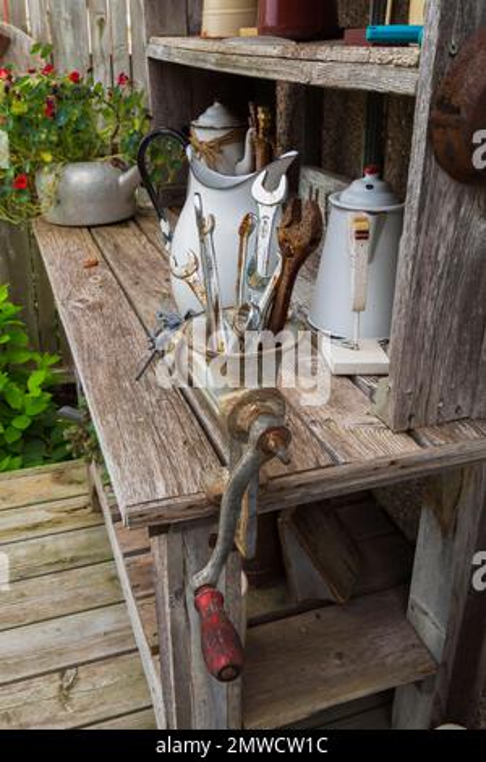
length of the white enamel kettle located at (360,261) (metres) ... 0.22
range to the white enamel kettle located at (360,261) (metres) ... 1.39
